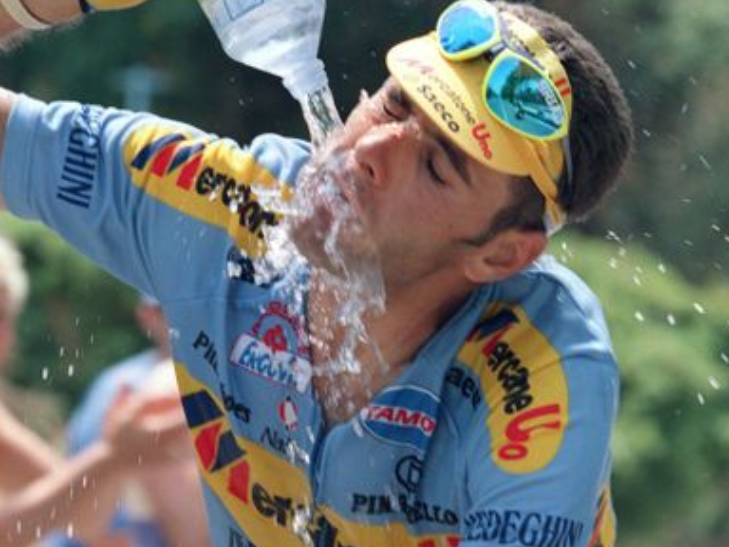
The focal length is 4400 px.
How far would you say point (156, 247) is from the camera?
7134mm

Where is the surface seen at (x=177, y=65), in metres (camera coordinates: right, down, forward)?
(-1.57, -1.75, 37.10)

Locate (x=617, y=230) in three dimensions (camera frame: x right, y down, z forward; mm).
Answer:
(2078, -351, 36039)

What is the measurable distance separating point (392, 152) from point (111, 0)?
0.65 metres

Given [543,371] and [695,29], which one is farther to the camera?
[695,29]

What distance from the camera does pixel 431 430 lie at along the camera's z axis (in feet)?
21.9

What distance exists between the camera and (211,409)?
23.5ft

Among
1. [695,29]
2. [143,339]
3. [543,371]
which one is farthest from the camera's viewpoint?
[695,29]

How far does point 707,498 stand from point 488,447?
2103cm

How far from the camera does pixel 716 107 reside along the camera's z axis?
38.1m

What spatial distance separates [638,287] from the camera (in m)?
28.7

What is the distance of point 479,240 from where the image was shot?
6.77m

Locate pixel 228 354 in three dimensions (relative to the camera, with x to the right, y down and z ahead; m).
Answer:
(-0.22, 0.13, 7.03)

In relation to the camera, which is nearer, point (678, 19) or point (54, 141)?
point (54, 141)

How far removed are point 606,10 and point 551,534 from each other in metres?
34.1

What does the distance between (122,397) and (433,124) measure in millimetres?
5205

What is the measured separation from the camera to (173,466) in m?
11.7

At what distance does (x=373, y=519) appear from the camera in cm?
679

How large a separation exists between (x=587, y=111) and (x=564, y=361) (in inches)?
20.7

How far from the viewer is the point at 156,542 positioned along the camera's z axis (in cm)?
1191

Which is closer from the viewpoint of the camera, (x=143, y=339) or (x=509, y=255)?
(x=509, y=255)

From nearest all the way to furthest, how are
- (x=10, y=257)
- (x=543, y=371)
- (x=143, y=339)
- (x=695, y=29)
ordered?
(x=543, y=371) → (x=10, y=257) → (x=143, y=339) → (x=695, y=29)

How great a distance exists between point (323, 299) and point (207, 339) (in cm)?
27
